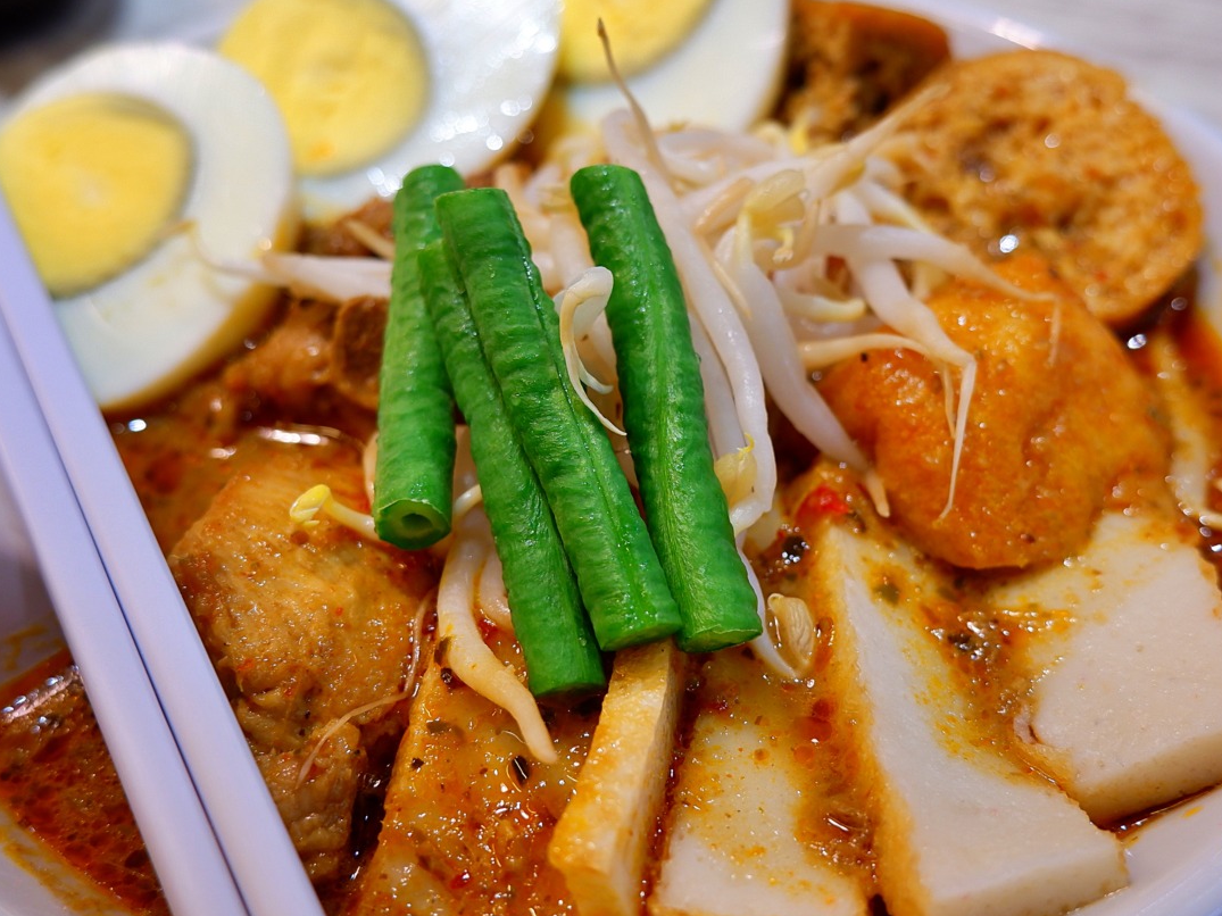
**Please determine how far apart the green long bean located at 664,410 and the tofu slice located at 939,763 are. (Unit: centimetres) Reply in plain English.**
The Euclidean distance from the green long bean located at 664,410 to the tofu slice located at 939,763 measures 4.4 centimetres.

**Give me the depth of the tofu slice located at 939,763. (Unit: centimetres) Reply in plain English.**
The distance between the lens and the tofu slice located at 939,763 is 14.7 centimetres.

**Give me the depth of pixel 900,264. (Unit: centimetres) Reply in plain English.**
The z-distance from the camera to pixel 900,264 is 19.4 centimetres.

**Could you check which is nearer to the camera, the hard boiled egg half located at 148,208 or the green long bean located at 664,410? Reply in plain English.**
Looking at the hard boiled egg half located at 148,208 and the green long bean located at 664,410, what sits nearer the lens is the green long bean.

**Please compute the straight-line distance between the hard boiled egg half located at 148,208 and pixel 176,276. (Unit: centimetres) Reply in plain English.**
In the real scene, the hard boiled egg half located at 148,208 and pixel 176,276 are separated by 1.3 centimetres, point to point.

